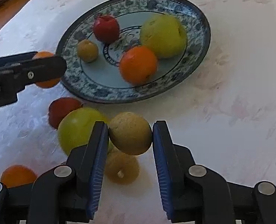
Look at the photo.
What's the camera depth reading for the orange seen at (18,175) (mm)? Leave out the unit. 165
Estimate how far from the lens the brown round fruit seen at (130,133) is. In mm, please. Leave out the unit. 112
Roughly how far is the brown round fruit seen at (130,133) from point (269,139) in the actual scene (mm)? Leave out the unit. 124
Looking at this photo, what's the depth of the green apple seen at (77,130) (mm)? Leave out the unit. 163
